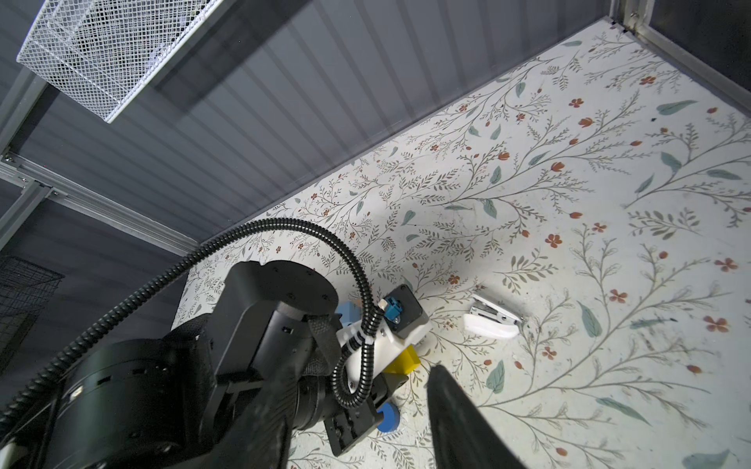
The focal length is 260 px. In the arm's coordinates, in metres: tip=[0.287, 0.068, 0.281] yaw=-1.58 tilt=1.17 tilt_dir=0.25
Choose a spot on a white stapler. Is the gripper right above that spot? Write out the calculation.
White stapler: at (493, 319)
Spot straight below the gripper: (492, 413)
Error right in the image ≈ 0.028 m
Error up in the image ≈ 0.082 m
Image right, in the arm's axes = (cos(yaw), sin(yaw)) = (cos(-1.58), sin(-1.58)) = (-0.009, -1.000)
Image up, in the arm's axes = (-sin(yaw), cos(yaw)) = (1.000, -0.009)
Move = error right × image right + error up × image up = 0.028 × (-0.009, -1.000) + 0.082 × (1.000, -0.009) = (0.082, -0.029) m
Goal = tip + move = (0.287, 0.068) + (0.082, -0.029) = (0.369, 0.039) m
Length of the move = √(0.082² + (-0.029)²) = 0.087 m
Lined up (within 0.02 m)? 0.087 ≥ 0.02, so no
